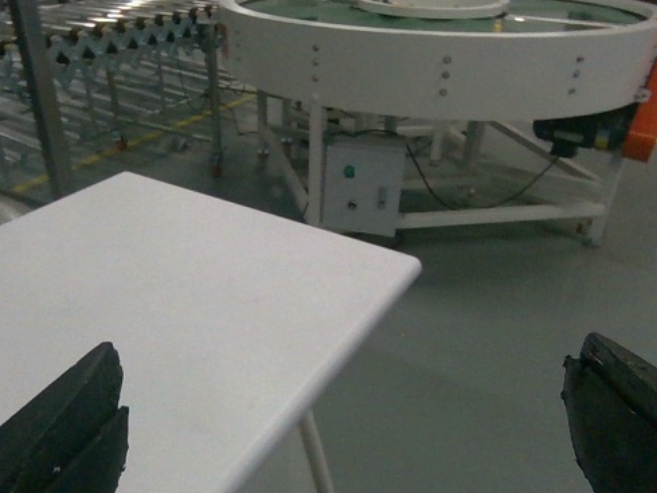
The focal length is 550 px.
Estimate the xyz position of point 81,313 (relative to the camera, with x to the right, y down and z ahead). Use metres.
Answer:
(-0.249, 0.068, 0.532)

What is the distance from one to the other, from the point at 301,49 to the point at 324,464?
1.28m

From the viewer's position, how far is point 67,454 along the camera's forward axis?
80 millimetres

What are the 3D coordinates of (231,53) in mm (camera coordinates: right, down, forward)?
(-354, -705, 1944)

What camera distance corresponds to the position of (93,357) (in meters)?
0.09

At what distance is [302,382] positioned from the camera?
1.511 ft

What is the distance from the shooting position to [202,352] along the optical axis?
1.597 feet

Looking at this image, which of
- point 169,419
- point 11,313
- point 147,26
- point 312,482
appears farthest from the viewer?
point 147,26

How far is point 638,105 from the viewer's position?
1.86 meters

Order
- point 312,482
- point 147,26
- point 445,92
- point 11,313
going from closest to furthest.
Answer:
point 11,313
point 312,482
point 445,92
point 147,26

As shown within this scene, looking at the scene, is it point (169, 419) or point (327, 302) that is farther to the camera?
point (327, 302)

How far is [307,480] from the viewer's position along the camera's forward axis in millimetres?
791

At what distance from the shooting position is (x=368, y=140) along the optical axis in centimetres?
182.7

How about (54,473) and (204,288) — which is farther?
(204,288)

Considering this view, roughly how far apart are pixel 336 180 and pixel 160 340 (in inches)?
54.72

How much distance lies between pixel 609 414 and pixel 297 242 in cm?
57.9

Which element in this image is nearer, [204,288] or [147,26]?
[204,288]

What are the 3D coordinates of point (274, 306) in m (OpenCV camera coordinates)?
(-0.056, 0.062, 0.549)

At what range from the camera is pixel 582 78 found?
64.45 inches

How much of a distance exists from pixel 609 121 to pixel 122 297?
185.8 centimetres

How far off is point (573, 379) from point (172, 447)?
0.35m

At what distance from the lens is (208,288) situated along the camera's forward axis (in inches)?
22.63

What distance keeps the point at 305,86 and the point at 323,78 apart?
71mm
